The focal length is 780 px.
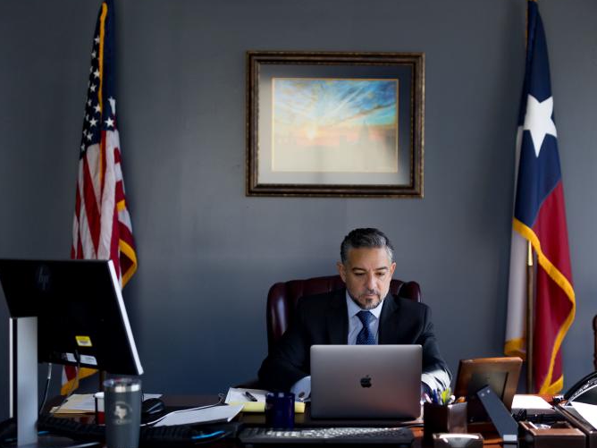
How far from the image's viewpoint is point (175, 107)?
3.60m

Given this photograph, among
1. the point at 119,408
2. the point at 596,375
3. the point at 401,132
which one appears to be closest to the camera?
the point at 119,408

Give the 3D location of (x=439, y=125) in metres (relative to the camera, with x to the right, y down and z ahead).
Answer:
(0.65, -0.46, 3.58)

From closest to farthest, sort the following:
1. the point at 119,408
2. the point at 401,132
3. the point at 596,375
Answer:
1. the point at 119,408
2. the point at 596,375
3. the point at 401,132

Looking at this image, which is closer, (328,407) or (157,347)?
(328,407)

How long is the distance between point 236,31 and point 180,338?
1.43 meters

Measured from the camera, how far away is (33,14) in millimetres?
3608

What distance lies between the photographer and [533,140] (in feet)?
11.2

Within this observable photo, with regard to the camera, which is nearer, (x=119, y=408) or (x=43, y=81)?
(x=119, y=408)

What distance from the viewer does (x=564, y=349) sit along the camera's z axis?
140 inches

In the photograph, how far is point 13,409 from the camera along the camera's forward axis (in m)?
1.88

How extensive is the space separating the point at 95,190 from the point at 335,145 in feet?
3.56

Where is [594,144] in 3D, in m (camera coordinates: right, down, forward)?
(1.38, -0.37, 3.56)

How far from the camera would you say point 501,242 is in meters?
3.57

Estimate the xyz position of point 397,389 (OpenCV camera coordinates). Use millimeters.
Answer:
(252, 423, 1974)

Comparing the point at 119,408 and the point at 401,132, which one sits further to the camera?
the point at 401,132

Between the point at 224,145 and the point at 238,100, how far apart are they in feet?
0.70

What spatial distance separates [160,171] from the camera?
11.8 feet

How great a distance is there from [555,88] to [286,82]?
1.25 metres

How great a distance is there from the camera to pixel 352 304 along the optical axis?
280 centimetres

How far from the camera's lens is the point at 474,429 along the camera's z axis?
1.98m

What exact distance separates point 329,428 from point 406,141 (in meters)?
1.90

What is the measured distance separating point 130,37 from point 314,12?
84cm
